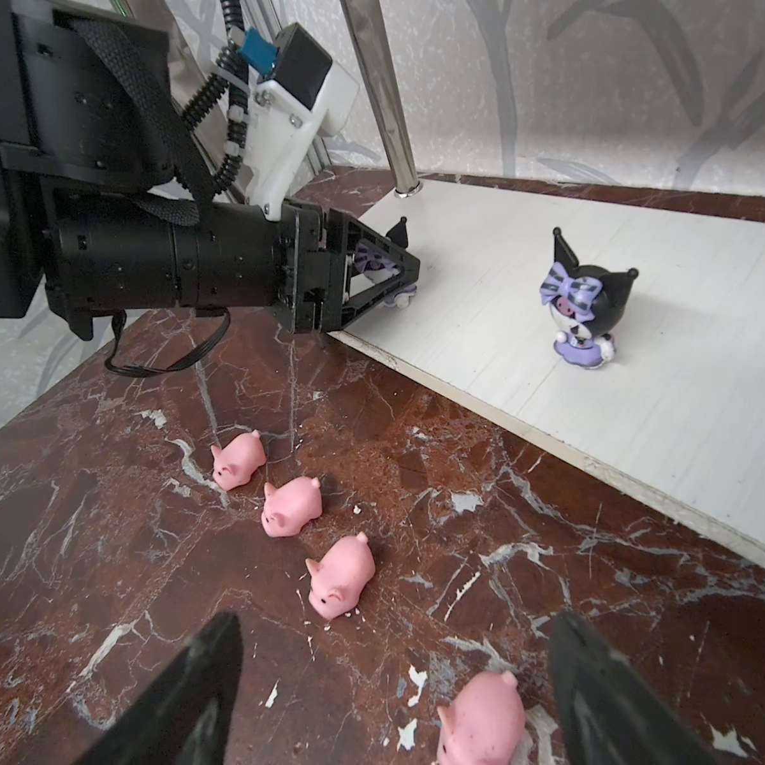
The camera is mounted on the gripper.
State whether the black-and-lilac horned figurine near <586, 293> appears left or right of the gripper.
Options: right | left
right
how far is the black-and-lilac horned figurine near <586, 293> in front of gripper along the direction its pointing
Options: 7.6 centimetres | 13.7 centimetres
13.7 centimetres
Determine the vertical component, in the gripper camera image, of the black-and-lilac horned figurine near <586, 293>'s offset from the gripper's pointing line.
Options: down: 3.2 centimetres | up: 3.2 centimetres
up: 3.2 centimetres
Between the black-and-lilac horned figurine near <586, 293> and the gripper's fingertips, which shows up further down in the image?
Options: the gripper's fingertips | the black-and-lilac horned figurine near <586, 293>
the gripper's fingertips
